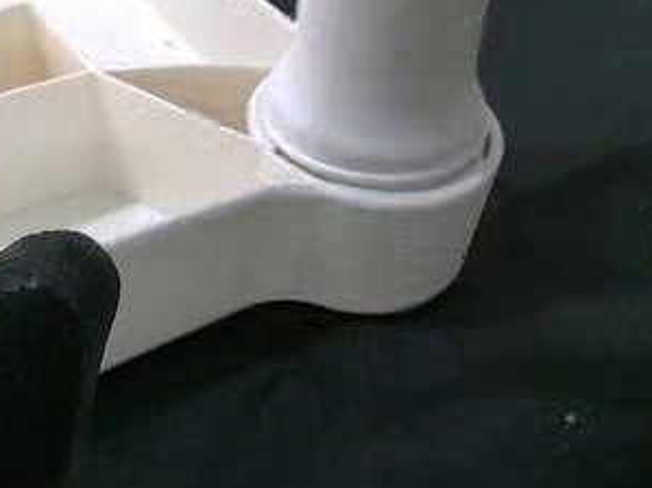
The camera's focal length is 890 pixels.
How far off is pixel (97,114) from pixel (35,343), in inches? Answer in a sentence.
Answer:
The vector from pixel (35,343) to pixel (97,114) has a length of 5.2 inches.
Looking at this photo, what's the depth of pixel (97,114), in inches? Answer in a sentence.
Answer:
The z-distance from the camera to pixel (97,114) is 8.0 inches.
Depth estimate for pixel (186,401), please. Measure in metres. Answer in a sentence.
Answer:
Pixel (186,401) has a depth from the camera of 0.190 metres.
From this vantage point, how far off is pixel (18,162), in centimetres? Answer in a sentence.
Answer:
Pixel (18,162) is at a depth of 20.0 centimetres.
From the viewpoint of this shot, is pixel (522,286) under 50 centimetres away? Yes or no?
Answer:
yes
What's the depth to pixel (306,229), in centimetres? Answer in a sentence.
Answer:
In this image, the depth of pixel (306,229) is roughly 18.6 centimetres.
